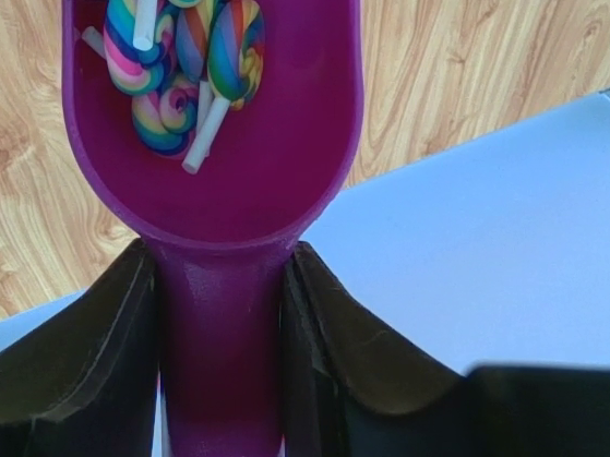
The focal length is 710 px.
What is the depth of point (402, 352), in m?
0.082
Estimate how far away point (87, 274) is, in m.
0.502
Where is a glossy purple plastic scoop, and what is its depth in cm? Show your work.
Pixel: (222, 219)
Edges: (79, 163), (349, 163)
Span in the image = 349 - 79 = 270 px
Physical span ≈ 4.4 cm
Distance from the camera = focal length * physical span / span in the image = 710 * 4.4 / 270 = 11.6 cm
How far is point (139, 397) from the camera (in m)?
0.094
